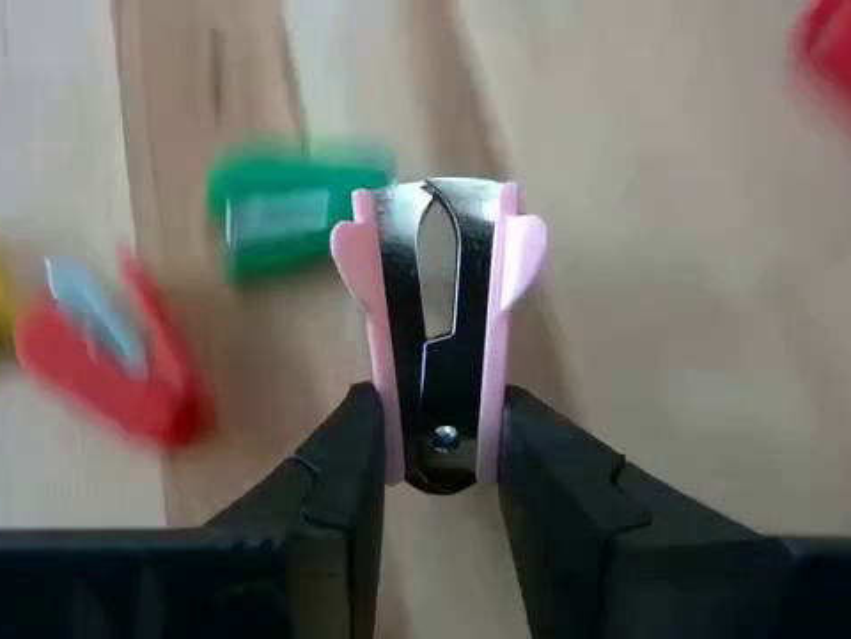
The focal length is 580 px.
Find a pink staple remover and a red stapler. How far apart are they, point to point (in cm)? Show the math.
Pink staple remover: pixel (438, 373), depth ≈ 10.0 cm
Red stapler: pixel (107, 357), depth ≈ 11.0 cm
Difference across the image ≈ 6.3 cm
Depth difference = 11.0 - 10.0 = 1.0 cm
Distance = √(difference across the image² + depth difference²) = √(6.3² + 1.0²) = 6.4 cm
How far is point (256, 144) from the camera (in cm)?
14.0
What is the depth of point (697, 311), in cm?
12.9
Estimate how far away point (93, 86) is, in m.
0.143
